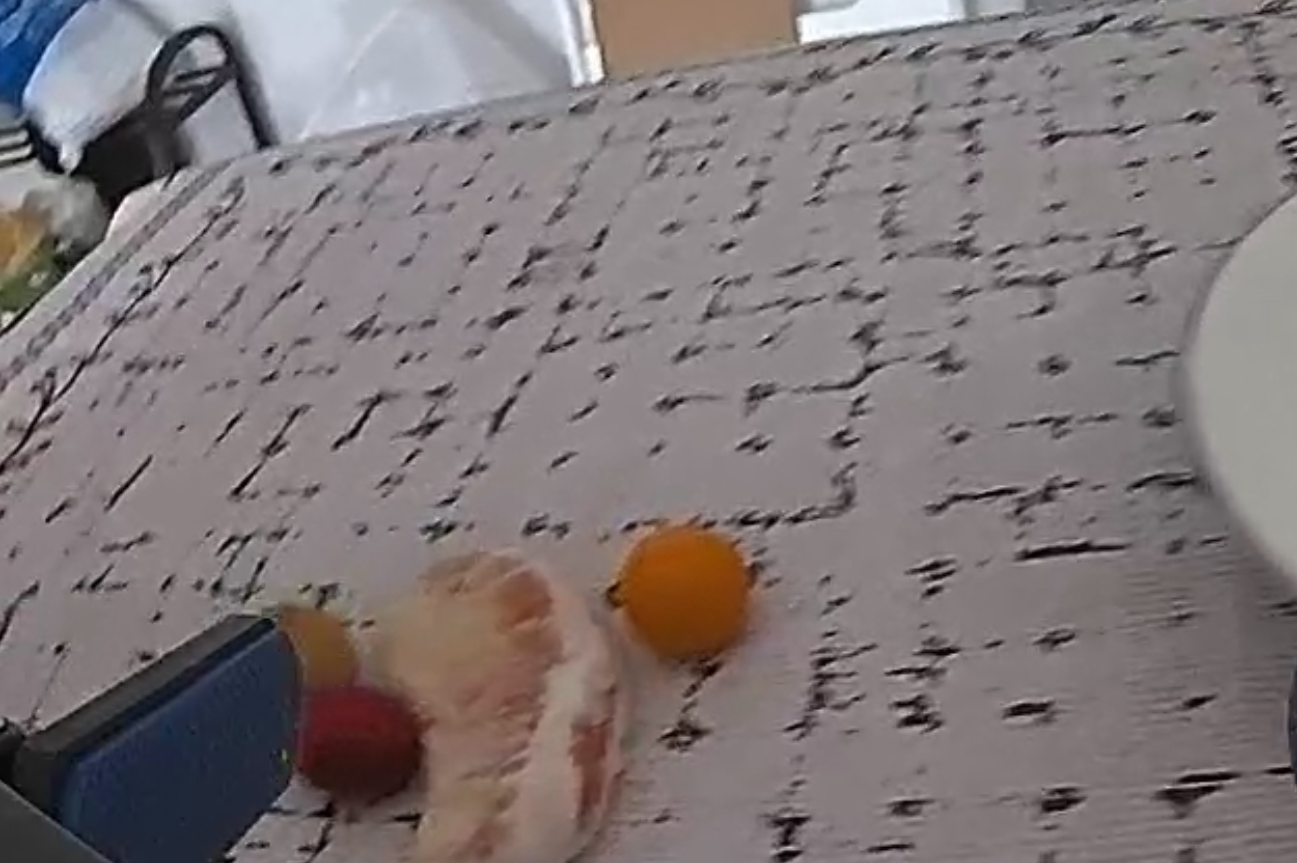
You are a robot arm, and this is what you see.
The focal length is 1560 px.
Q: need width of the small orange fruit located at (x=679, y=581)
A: 26 millimetres
